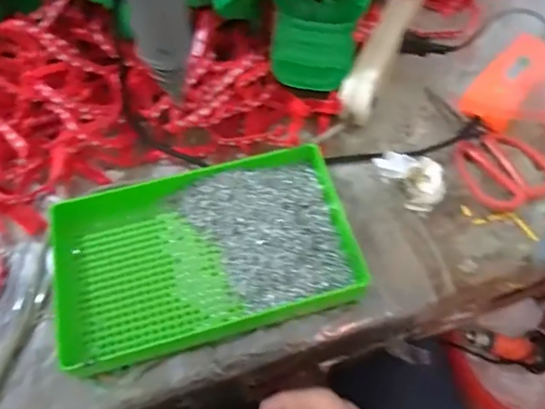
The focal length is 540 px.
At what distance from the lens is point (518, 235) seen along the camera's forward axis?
497 mm

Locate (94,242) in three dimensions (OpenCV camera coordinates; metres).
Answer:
(-0.158, 0.034, 0.486)

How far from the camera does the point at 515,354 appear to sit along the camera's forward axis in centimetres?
85.4

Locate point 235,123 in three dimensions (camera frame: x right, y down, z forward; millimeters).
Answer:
(-38, -83, 553)

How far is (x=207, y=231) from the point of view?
484 mm

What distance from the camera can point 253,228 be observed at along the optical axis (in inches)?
18.51

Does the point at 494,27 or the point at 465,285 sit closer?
the point at 465,285

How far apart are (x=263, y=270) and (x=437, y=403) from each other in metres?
0.276

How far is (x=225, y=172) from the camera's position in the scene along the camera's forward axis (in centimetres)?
49.8

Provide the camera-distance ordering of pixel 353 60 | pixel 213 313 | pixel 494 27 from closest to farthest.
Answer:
1. pixel 213 313
2. pixel 353 60
3. pixel 494 27

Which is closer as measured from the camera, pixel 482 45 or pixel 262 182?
pixel 262 182

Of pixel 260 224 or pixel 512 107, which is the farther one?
pixel 512 107

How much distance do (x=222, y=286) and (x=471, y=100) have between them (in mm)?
314

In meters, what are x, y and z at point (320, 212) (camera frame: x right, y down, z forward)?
(0.043, 0.007, 0.490)

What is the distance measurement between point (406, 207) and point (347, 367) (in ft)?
0.696

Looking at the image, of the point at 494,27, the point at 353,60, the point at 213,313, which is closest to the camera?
the point at 213,313

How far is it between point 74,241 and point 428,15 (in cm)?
46.6

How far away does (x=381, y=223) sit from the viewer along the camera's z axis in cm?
50.4

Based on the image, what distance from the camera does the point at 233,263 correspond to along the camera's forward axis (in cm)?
47.0

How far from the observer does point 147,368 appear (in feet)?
1.476

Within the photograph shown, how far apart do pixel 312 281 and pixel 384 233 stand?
0.309 feet

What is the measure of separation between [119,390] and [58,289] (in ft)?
0.314

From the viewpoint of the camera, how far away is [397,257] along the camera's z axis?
48.7cm
